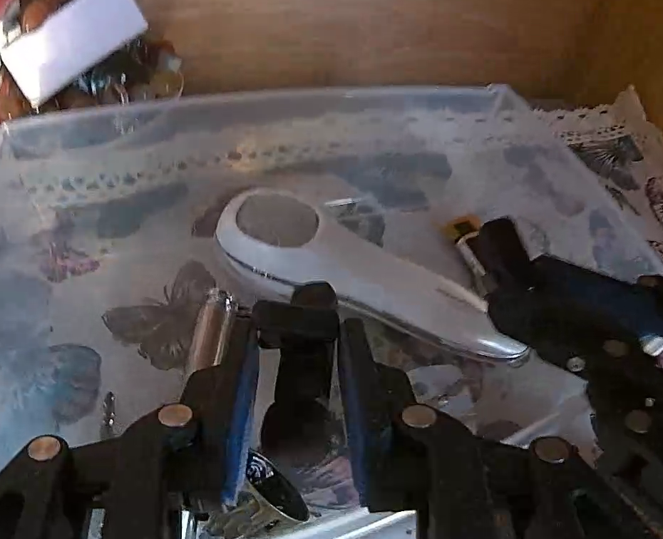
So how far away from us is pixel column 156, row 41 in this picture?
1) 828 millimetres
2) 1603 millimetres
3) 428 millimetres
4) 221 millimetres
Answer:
4)
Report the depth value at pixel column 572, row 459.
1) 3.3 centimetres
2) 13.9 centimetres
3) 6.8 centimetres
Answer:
3)
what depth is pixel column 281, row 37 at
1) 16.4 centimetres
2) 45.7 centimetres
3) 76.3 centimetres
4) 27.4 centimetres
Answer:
4)
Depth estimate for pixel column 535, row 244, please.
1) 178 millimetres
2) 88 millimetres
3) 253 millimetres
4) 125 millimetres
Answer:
3)
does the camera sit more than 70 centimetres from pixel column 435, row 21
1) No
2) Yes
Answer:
1)
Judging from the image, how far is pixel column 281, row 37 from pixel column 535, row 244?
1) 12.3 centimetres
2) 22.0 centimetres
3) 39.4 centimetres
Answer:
2)
